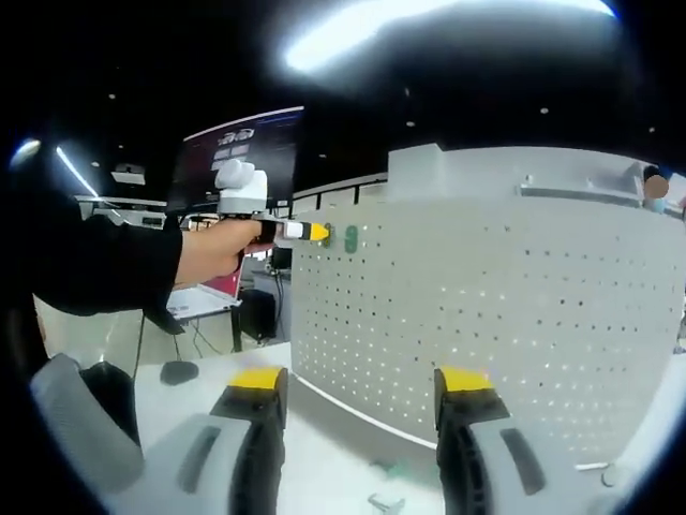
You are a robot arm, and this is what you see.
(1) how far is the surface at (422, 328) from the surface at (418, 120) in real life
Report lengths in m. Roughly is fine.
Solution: 2.7
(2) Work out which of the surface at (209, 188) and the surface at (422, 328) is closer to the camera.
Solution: surface at (422, 328)
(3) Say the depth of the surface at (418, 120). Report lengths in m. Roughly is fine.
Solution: 2.2
